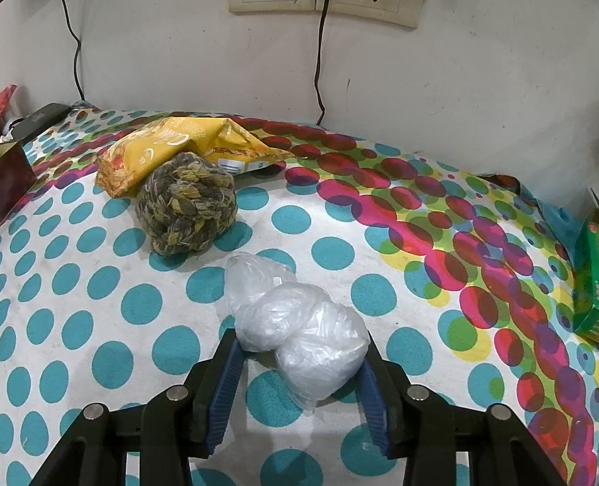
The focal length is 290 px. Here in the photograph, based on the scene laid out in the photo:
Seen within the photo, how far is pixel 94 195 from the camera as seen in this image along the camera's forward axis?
19.8 cm

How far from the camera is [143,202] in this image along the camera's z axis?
0.133 m

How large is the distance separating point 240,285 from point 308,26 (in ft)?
0.757

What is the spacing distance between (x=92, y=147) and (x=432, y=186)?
0.354 meters

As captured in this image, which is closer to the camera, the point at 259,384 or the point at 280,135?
the point at 259,384

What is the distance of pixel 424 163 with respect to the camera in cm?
24.2

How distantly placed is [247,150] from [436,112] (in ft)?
0.567

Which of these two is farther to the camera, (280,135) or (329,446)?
(280,135)

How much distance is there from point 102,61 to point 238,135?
0.333 m

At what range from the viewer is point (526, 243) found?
18.2 cm

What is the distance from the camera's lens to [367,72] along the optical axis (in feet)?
0.728

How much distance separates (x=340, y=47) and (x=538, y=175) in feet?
0.737

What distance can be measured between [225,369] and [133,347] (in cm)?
6.7

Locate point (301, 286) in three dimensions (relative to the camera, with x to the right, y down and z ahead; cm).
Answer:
(0.1, 1.6, 10.8)

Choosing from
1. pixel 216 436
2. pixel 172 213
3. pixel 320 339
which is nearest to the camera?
pixel 216 436

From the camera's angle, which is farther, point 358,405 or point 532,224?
point 532,224

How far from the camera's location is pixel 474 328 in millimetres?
133

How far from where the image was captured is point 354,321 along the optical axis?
0.331 ft

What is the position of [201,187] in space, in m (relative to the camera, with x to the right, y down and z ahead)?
(-0.048, -0.028, 0.136)

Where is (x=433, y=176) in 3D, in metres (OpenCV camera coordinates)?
(0.115, -0.059, 0.229)

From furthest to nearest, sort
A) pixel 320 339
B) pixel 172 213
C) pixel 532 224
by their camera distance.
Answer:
pixel 532 224 > pixel 172 213 > pixel 320 339

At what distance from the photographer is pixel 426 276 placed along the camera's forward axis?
15.6 cm

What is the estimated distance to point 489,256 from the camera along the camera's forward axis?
0.558ft
